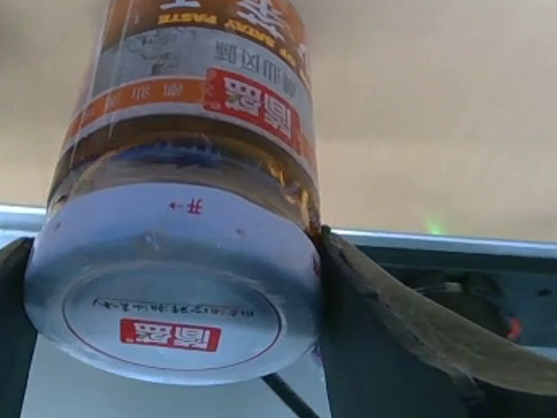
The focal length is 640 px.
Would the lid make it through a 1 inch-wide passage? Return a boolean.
false
